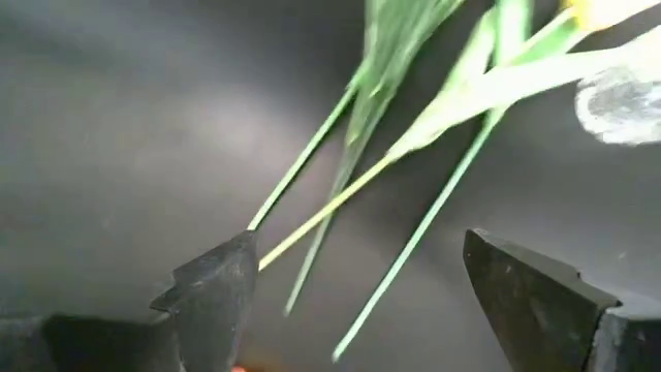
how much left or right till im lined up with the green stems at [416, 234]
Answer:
My estimate is 3.9 centimetres to the right.
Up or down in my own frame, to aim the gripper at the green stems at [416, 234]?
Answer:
Go down.
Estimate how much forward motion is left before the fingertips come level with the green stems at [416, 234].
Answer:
9.0 centimetres more.
